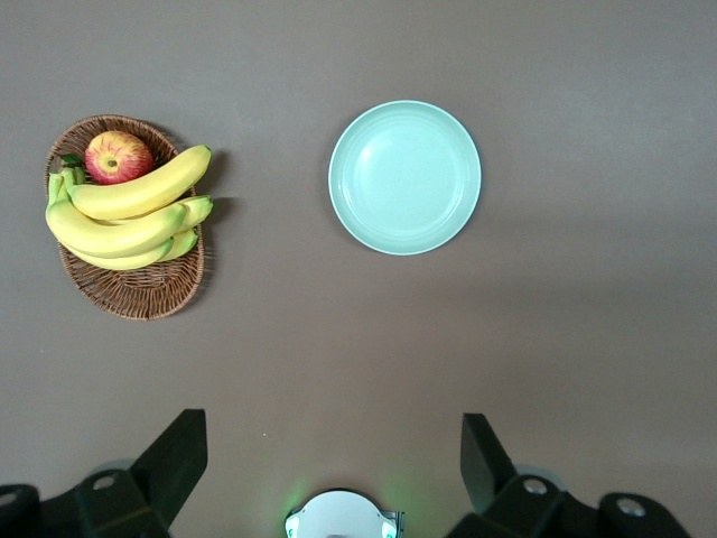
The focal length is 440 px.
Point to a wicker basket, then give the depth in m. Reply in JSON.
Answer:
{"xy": [134, 297], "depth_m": 0.633}

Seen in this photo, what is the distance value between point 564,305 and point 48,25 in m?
0.792

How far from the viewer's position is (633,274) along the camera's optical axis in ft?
2.022

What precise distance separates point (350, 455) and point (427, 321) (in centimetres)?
26.4

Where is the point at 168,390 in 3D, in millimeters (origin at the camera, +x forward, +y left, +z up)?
(689, 309, -186)

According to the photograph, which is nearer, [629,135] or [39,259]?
[629,135]

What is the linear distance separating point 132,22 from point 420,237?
0.465m

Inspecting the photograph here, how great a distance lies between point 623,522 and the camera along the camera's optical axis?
3.60 inches

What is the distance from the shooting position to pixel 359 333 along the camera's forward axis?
2.141ft

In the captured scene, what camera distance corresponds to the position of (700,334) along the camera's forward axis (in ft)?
2.090

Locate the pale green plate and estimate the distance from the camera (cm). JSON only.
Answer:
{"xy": [403, 177], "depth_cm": 58.8}

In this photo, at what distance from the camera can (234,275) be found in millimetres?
635

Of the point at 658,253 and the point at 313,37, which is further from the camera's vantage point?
the point at 658,253

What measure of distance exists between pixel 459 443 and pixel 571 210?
397mm

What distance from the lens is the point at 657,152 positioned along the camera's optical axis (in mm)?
573

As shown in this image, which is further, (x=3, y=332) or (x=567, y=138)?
(x=3, y=332)

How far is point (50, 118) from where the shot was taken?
0.584 meters

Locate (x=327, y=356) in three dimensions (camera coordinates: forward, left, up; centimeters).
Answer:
(66.4, 5.3, -12.7)

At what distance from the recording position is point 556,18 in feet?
1.758
